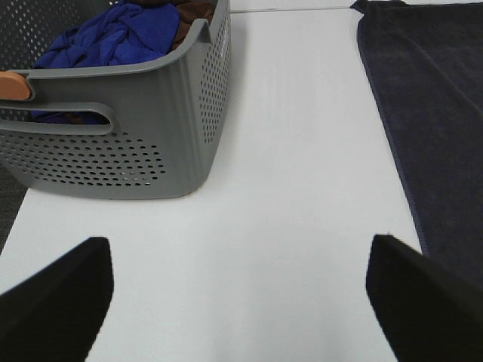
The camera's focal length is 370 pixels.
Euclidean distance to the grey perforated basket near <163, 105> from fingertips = 0.213 meters
